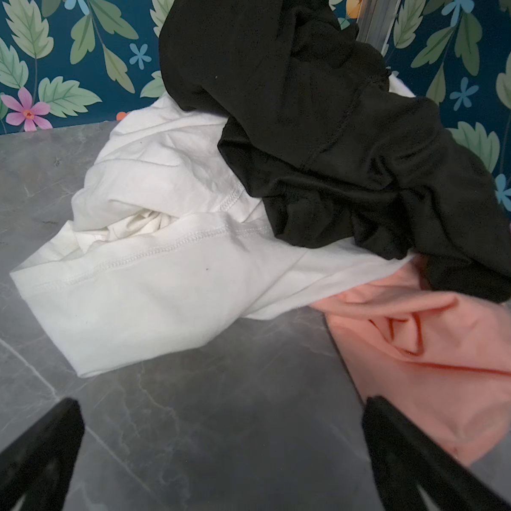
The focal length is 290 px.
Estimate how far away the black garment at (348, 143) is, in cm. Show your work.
Real span ≈ 11.6 cm
Edge pixels: (266, 210), (406, 97)
Span in the image = sqrt((406 - 266)^2 + (210 - 97)^2) = 180 px
Distance = focal length * real span / span in the image = 290 * 11.6 / 180 = 18.7 cm
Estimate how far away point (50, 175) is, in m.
0.313
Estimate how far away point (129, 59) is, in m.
0.375
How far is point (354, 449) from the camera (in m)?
0.149
